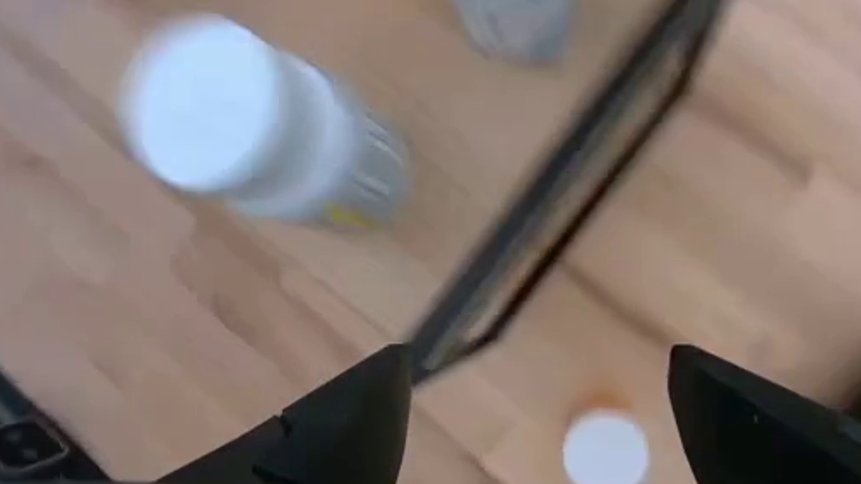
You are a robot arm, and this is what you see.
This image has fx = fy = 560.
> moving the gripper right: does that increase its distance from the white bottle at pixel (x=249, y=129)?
yes
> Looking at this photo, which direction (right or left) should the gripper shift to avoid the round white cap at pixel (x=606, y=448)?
left
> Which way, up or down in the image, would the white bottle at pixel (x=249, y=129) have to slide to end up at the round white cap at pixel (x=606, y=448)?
down
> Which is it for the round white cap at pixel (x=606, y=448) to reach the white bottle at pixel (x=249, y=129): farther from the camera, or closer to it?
closer
